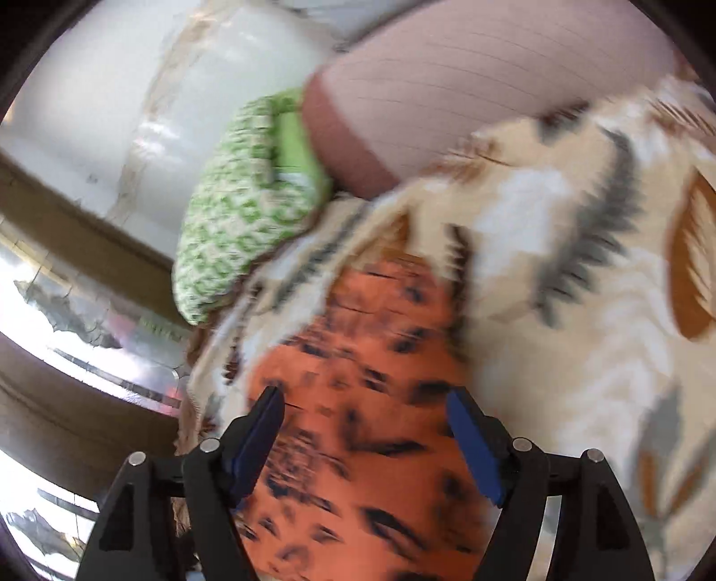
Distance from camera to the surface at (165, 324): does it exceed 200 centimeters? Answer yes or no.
No.
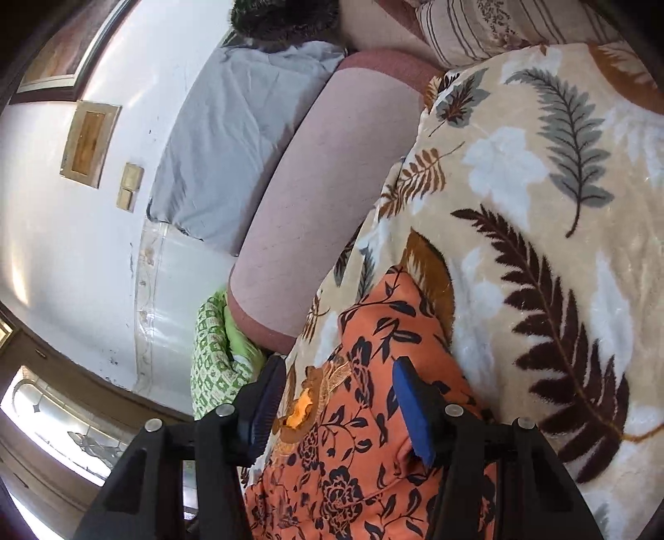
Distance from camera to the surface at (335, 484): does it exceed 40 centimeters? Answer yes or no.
No.
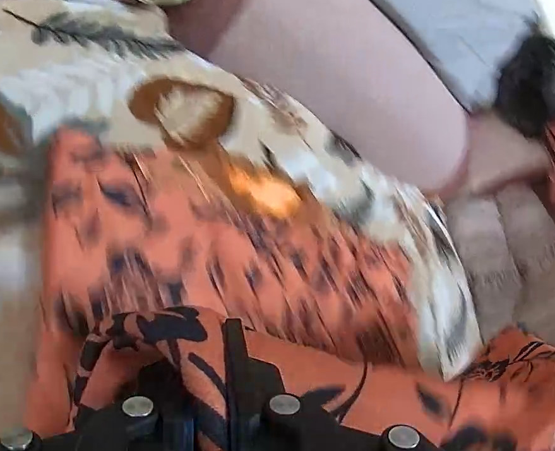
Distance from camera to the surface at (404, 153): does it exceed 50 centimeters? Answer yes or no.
Yes.
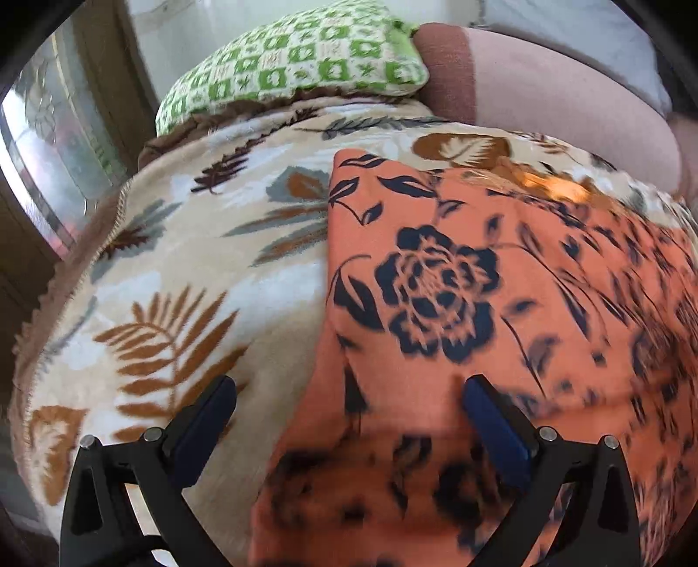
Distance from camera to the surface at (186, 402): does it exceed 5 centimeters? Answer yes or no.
Yes.
